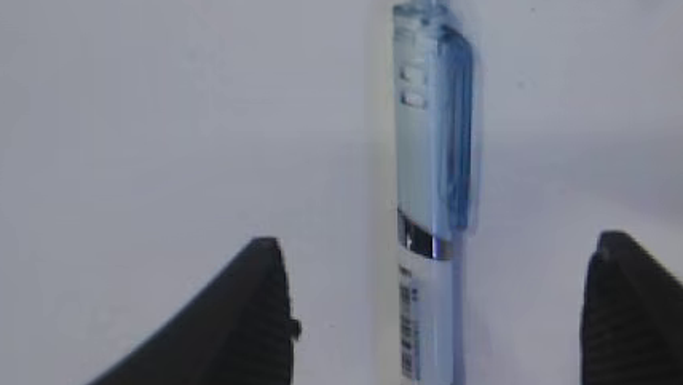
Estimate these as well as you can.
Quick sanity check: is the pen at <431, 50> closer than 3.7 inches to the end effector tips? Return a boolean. true
